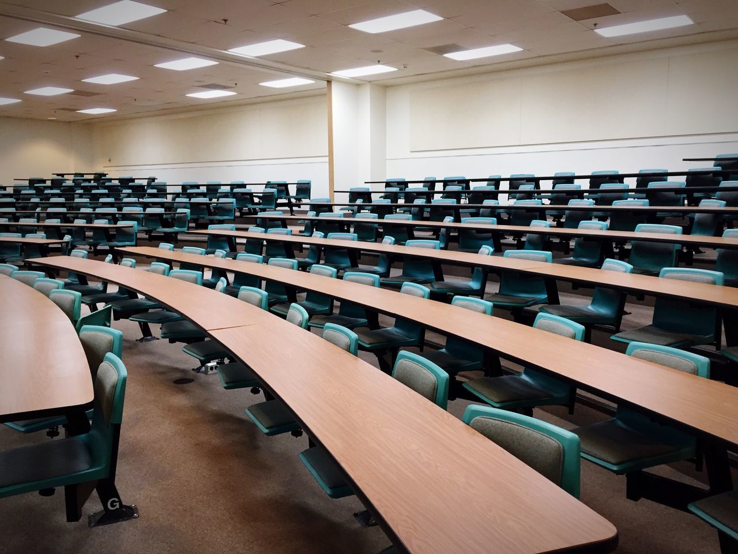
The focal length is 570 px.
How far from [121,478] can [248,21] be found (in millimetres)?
7193

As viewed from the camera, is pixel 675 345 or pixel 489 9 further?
pixel 489 9

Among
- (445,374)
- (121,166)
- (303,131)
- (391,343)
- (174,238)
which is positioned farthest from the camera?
(121,166)

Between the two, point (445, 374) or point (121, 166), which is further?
point (121, 166)

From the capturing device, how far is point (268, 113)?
16109 mm

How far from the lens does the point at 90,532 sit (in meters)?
2.53

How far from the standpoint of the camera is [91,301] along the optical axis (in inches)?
222

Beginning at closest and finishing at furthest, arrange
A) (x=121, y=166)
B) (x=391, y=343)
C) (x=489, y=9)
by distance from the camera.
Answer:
(x=391, y=343)
(x=489, y=9)
(x=121, y=166)

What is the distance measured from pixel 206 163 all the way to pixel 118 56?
7570mm

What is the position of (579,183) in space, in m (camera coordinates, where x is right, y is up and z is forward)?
(4.12, 1.84, 11.27)

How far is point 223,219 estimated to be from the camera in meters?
11.3

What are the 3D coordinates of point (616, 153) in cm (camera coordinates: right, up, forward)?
(461, 230, 1070)

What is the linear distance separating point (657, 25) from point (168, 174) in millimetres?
15205

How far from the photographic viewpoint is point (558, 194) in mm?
8562

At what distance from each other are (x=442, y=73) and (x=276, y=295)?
8.46 metres

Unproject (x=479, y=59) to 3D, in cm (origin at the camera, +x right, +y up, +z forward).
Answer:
(211, 414, 1096)

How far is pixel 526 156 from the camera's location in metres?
11.8

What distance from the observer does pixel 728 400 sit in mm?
2117

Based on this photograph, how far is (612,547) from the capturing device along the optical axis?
1365mm

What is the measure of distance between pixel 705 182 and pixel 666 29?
8.35 feet

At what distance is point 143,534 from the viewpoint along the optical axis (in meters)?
2.52

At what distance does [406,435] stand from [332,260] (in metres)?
5.25

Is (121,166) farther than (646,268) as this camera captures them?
Yes
